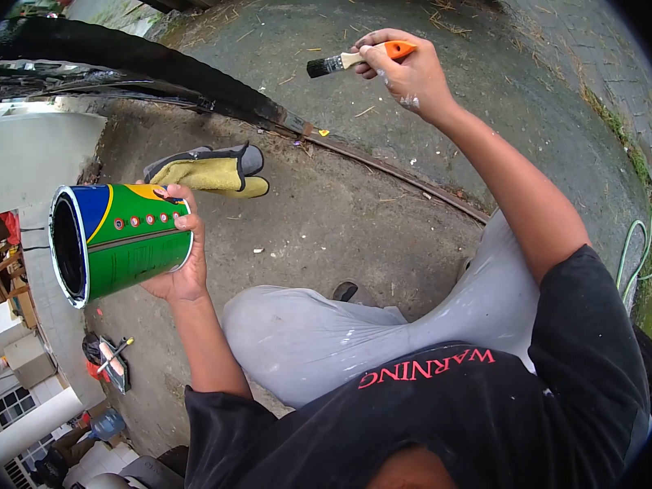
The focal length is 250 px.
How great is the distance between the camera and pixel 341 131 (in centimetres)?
68.4

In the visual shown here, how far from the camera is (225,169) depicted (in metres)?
0.28

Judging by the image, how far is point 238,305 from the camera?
12.98 inches

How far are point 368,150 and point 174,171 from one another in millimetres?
571

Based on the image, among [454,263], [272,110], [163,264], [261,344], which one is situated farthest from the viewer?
[454,263]

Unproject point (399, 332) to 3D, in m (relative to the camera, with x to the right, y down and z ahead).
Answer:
(0.114, 0.135, 0.360)

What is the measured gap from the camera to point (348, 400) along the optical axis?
0.23 m

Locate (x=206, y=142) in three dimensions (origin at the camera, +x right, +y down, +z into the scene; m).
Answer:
(-0.421, -0.369, 0.771)

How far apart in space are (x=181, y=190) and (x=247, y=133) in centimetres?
61.6

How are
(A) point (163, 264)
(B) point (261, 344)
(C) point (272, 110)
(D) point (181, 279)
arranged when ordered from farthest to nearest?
(C) point (272, 110), (B) point (261, 344), (D) point (181, 279), (A) point (163, 264)

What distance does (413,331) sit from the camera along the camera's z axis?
1.151 ft

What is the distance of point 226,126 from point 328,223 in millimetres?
489

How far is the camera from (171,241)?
198 mm

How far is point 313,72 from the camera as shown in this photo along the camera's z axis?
1.014ft

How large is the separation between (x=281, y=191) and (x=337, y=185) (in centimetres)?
16.3

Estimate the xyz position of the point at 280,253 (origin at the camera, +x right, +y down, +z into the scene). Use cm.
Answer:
(-12.9, 2.7, 71.5)

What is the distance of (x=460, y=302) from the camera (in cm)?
32.0

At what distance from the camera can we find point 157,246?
0.18 m

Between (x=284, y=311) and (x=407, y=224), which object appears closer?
(x=284, y=311)

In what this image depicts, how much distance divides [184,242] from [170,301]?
93 mm

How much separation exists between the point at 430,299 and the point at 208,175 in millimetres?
620

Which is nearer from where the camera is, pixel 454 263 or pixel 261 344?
pixel 261 344

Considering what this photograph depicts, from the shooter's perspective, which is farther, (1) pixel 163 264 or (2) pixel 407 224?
(2) pixel 407 224
